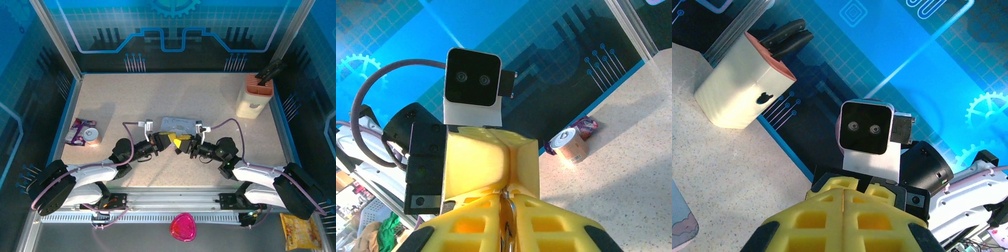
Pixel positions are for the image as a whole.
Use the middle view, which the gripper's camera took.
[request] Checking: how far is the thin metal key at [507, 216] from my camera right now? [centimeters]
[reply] 7.8 centimetres
